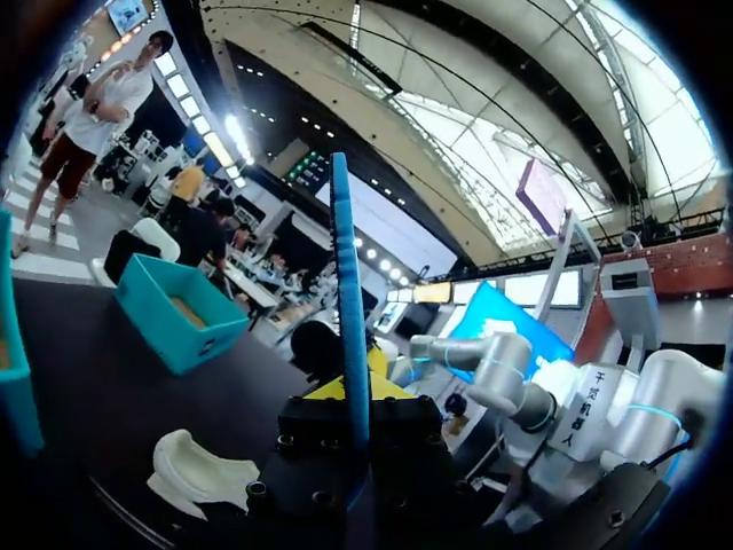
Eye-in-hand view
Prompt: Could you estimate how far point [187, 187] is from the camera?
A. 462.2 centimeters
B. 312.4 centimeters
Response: B.

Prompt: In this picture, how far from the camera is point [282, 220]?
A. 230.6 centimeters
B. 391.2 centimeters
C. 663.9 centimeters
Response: C.

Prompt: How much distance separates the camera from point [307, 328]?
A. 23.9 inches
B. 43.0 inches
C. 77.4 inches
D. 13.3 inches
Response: D.

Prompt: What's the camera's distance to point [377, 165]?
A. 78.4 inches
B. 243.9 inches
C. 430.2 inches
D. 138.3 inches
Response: B.

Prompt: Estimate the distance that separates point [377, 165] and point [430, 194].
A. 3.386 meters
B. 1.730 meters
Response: B.

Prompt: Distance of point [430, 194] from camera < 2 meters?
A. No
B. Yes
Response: A.

